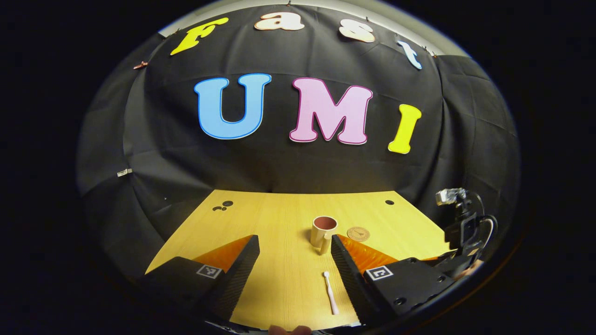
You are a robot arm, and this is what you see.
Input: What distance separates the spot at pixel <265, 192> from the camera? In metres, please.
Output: 0.74 metres
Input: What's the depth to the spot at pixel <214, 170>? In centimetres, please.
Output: 63 centimetres
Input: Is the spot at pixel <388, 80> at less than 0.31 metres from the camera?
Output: No
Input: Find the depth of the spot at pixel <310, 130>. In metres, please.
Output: 0.59 metres
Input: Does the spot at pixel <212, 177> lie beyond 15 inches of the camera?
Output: Yes
